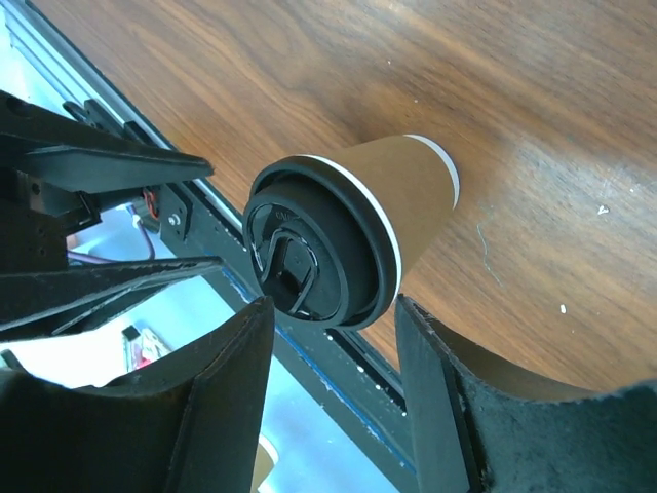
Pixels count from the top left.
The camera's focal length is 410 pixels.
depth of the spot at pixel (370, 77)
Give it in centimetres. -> 24.3 cm or so.
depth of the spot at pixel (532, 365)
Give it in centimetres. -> 26.4 cm or so.
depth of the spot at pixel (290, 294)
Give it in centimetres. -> 20.1 cm or so.
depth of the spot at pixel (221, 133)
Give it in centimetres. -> 36.1 cm or so.
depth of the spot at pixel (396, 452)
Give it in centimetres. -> 41.6 cm or so.
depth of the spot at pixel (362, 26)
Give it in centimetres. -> 23.1 cm or so.
